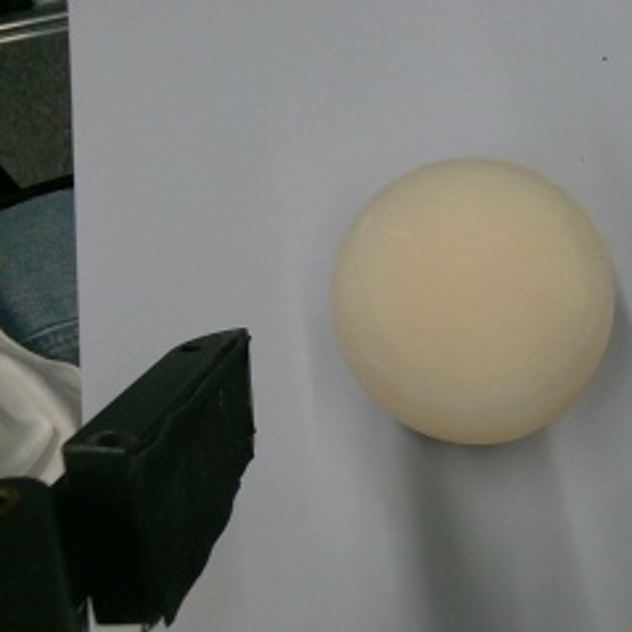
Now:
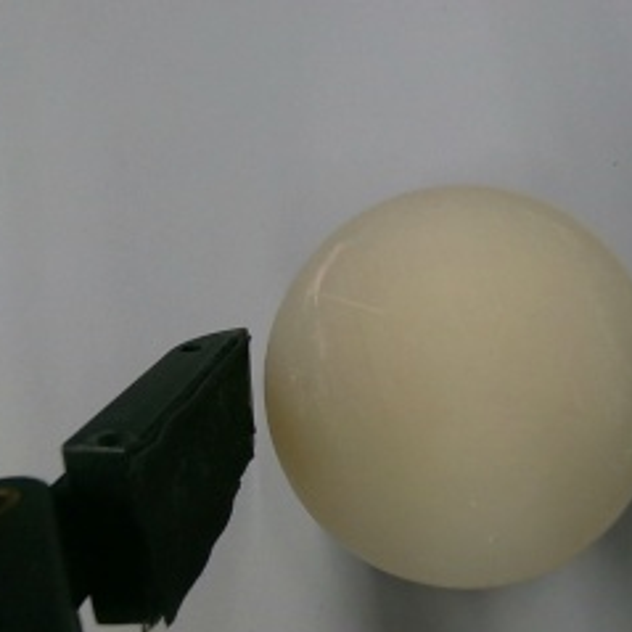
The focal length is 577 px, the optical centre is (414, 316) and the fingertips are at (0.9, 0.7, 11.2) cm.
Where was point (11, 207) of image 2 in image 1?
[116, 197]
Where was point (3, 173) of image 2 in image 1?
[111, 172]
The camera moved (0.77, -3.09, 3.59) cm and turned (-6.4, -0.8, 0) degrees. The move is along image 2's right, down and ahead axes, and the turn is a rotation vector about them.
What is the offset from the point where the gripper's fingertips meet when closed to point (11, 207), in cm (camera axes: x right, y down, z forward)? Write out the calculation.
Same point in image 1: (116, 197)
Lens distortion: small
Corrected for the turn = (116, 197) rotated by (6.4, 0.8, 0) degrees = (117, 129)
Disparity in x = 117 - 11 = 106 px
Pixels from centre = 117 - 414 = -297 px
Depth = (focal length · move right - pixels from centre · move ahead) / disparity = (577 · 0.77 - (-297) · 3.59) / 106 = (444.29 - (-1066.23)) / 106 = 1510.52 / 106 = 14.3 cm
Right of the camera = (x - centre x) · depth / focal length = (11 - 414) · 14.3 / 577 = -10.0 cm
Down from the camera = (y - centre y) · depth / focal length = (207 - 316) · 14.3 / 577 = -2.7 cm
From the fingertips = (right, down, depth) - fingertips = (-10.0, -2.7, 14.3) - (0.9, 0.7, 11.2) = (-10.9, -3.4, 3.1) cm
Between the fingers? no
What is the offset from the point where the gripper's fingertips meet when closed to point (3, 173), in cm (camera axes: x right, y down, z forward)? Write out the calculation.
Same point in image 1: (111, 172)
Lens distortion: small
Corrected for the turn = (111, 172) rotated by (6.4, 0.8, 0) degrees = (111, 103)
Disparity in x = 111 - 3 = 108 px
Pixels from centre = 111 - 414 = -303 px
Depth = (focal length · move right - pixels from centre · move ahead) / disparity = (577 · 0.77 - (-303) · 3.59) / 108 = (444.29 - (-1087.77)) / 108 = 1532.06 / 108 = 14.2 cm
Right of the camera = (x - centre x) · depth / focal length = (3 - 414) · 14.2 / 577 = -10.1 cm
Down from the camera = (y - centre y) · depth / focal length = (173 - 316) · 14.2 / 577 = -3.5 cm
From the fingertips = (right, down, depth) - fingertips = (-10.1, -3.5, 14.2) - (0.9, 0.7, 11.2) = (-11.0, -4.2, 3.0) cm
Between the fingers? no
